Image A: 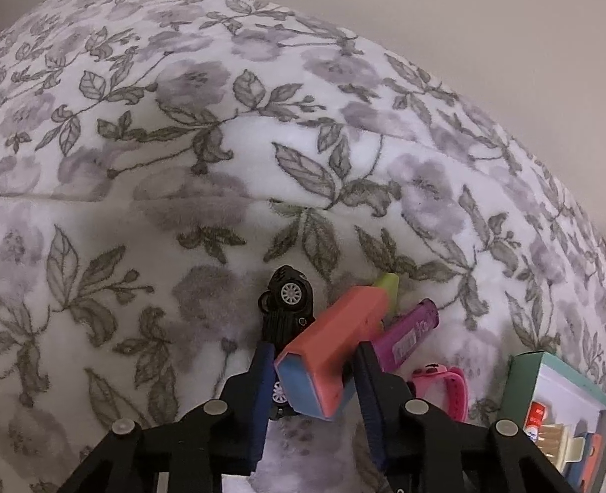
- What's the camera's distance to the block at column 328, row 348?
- 11.4cm
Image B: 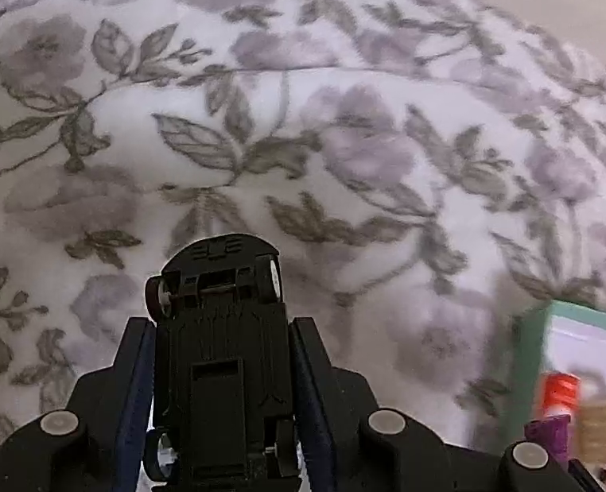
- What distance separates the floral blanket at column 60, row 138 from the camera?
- 24.8cm
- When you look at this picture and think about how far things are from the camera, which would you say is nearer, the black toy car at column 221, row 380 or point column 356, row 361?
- the black toy car at column 221, row 380
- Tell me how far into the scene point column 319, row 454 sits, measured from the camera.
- 8.3cm
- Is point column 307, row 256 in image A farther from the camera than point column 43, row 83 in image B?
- nope
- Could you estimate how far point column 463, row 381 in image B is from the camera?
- 25.1cm
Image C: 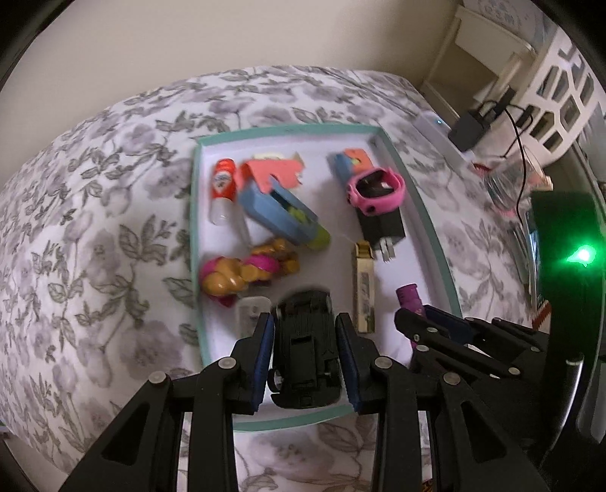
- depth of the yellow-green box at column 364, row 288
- 19.2cm
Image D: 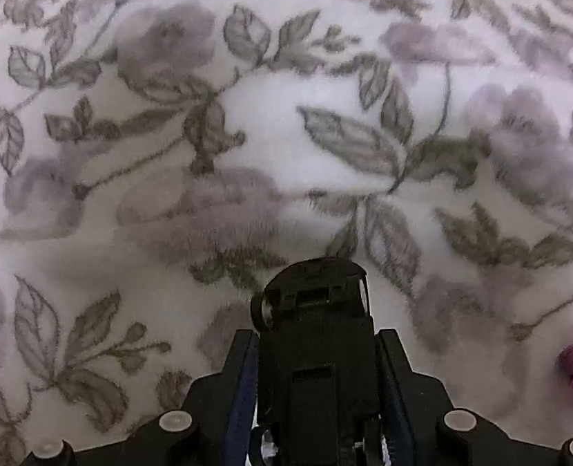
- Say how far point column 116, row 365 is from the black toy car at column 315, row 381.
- 9.5cm
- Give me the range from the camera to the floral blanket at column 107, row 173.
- 19.4cm
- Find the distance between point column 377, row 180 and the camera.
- 18.7cm
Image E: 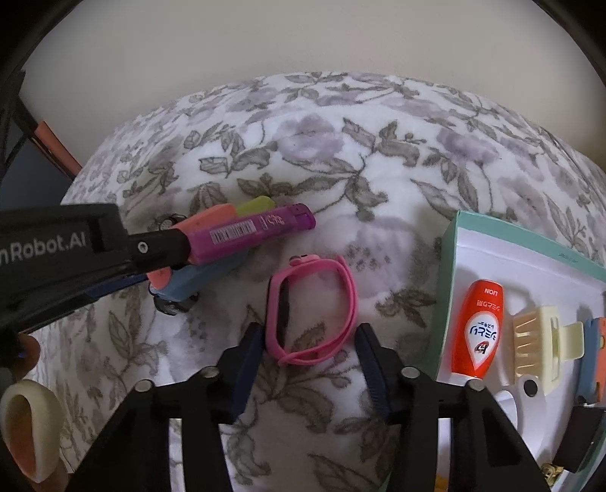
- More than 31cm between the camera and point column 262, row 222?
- nope
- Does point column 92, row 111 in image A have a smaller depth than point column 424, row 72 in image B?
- yep
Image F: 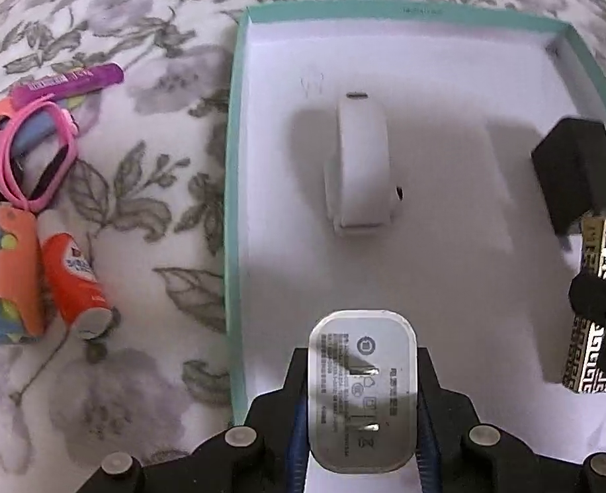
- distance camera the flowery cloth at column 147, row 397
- 16.9cm
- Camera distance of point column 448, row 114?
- 21.7cm
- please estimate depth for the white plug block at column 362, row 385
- 9.5cm
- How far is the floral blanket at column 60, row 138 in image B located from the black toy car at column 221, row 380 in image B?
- 20.7cm
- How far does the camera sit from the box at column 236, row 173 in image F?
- 17.9cm
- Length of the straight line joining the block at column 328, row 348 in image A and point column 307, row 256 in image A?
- 7.5cm
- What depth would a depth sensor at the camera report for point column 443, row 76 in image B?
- 32.5cm
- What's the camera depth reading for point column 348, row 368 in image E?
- 12.0cm
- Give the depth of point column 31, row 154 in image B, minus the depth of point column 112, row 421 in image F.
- 7.7cm
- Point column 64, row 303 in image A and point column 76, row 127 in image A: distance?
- 14.1cm
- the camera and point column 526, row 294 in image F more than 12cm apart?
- yep
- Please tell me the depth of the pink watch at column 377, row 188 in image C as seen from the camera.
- 20.4cm
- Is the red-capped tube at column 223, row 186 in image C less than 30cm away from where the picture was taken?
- yep
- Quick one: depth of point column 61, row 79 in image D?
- 21.9cm
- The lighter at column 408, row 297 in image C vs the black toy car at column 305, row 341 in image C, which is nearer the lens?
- the black toy car
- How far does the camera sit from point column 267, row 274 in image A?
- 17.2cm
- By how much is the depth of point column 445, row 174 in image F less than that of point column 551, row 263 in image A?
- 3.5cm
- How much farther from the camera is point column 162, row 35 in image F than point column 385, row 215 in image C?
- 6.2cm
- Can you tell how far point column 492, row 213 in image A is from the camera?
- 23.1cm
